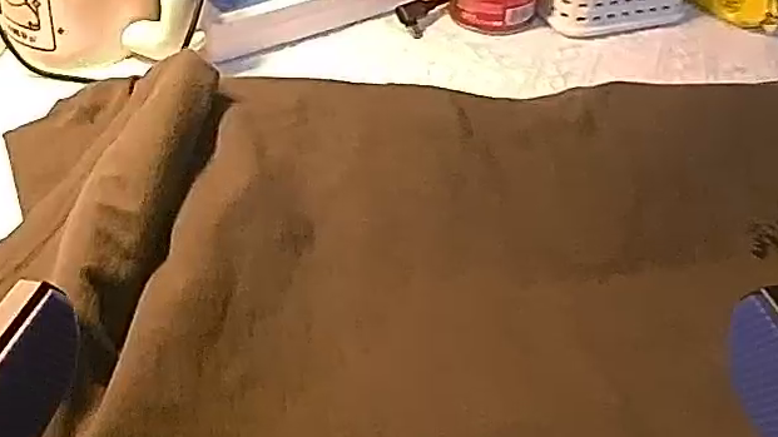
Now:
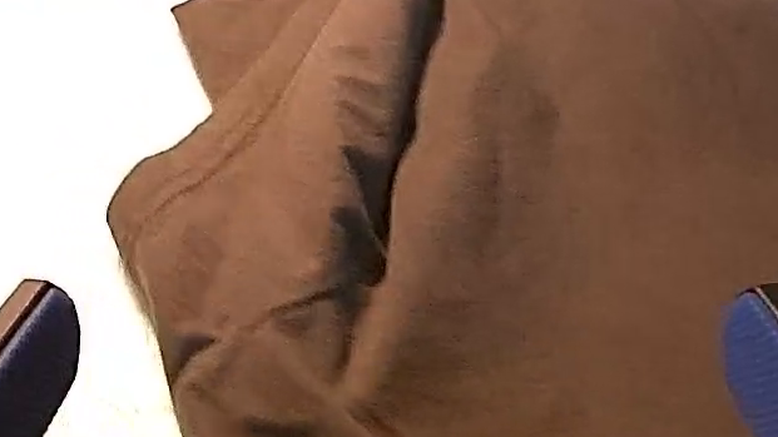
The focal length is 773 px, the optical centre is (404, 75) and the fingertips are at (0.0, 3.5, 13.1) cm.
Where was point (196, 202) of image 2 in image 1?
out of view
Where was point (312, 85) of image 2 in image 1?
[82, 210]
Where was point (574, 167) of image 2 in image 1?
[318, 285]
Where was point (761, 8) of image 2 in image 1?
[554, 119]
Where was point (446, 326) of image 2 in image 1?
[156, 426]
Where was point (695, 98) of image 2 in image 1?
[459, 216]
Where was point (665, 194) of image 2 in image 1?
[415, 310]
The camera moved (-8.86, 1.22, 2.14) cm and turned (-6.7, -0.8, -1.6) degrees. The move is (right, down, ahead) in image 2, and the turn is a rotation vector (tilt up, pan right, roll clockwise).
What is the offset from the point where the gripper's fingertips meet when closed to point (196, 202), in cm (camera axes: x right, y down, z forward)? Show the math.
In image 1: out of view, so can't triangulate
Depth ≈ 23.2 cm
Right of the camera ≈ -6.5 cm
Down from the camera ≈ 4.0 cm
From the fingertips = (right, down, depth) - fingertips = (-6.5, 4.0, 23.2) - (0.0, 3.5, 13.1) = (-6.5, 0.5, 10.1) cm
Between the fingers? no
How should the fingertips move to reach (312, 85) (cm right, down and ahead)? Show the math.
In image 1: (82, 210)
Lens distortion: too large to triangulate
Depth ≈ 25.2 cm
Right of the camera = (x - centre x) × depth / focal length = (312 - 404) × 25.2 / 773 = -3.0 cm
Down from the camera = (y - centre y) × depth / focal length = (85 - 75) × 25.2 / 773 = 0.3 cm
From the fingertips = (right, down, depth) - fingertips = (-3.0, 0.3, 25.2) - (0.0, 3.5, 13.1) = (-3.0, -3.2, 12.1) cm
Between the fingers? no
